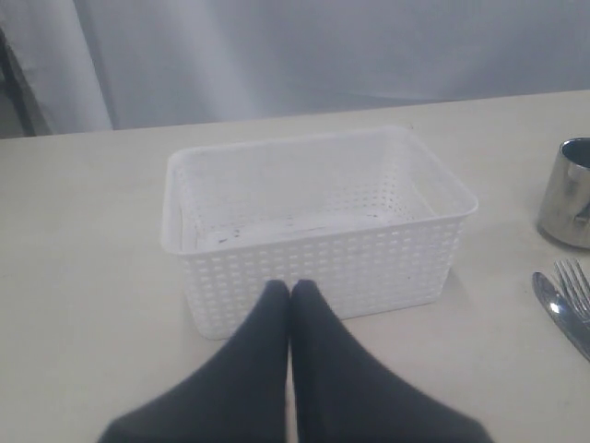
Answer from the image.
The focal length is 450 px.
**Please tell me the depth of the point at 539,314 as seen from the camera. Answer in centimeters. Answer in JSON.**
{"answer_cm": 34.6}

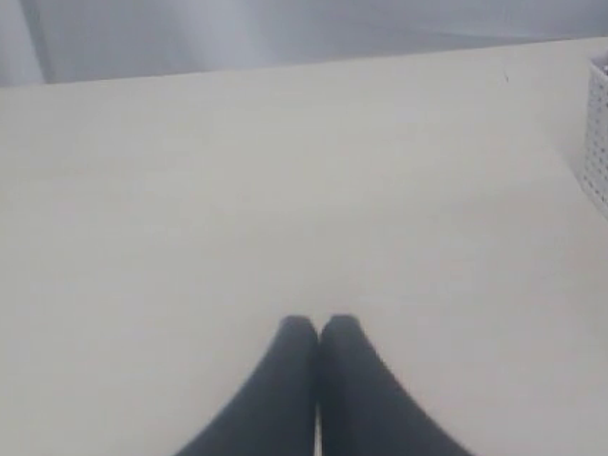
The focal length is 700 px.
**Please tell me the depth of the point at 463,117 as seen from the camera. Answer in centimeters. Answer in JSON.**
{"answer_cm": 58.3}

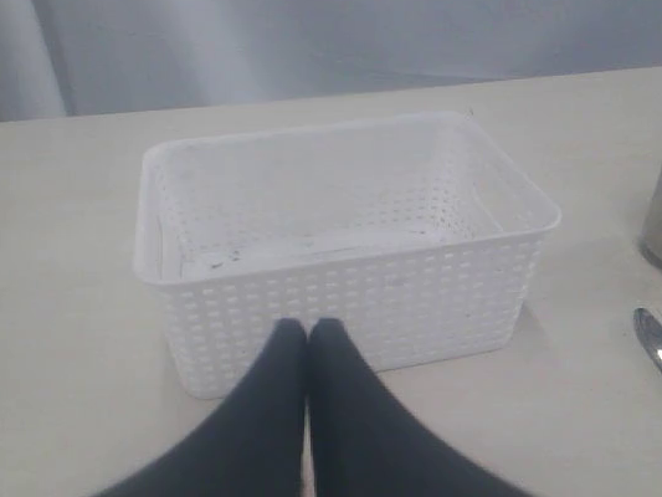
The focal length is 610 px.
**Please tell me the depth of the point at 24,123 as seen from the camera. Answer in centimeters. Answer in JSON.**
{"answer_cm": 65.0}

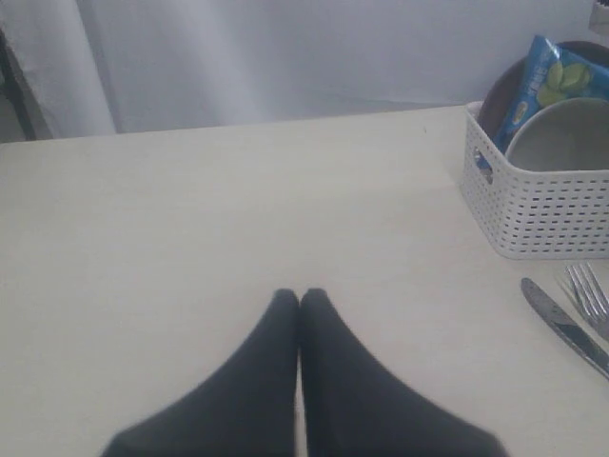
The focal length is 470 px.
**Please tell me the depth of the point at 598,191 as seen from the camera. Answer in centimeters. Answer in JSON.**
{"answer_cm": 34.8}

